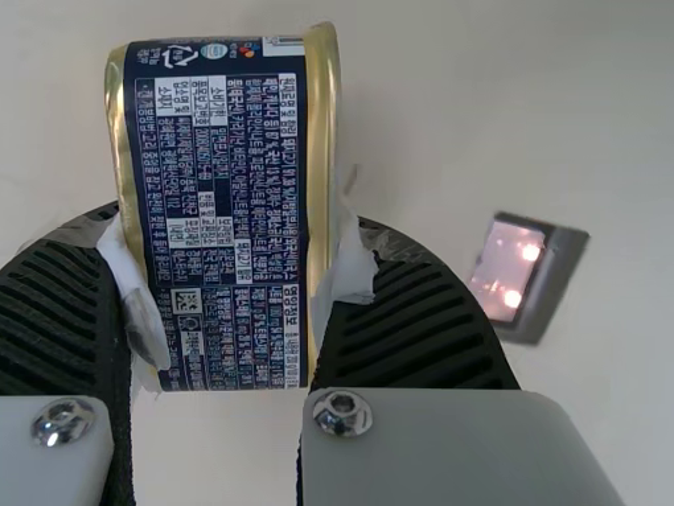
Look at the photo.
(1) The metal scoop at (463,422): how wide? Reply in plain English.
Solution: The camera can't see the metal scoop from here.
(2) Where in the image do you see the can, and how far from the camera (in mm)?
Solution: (226,163), 100 mm
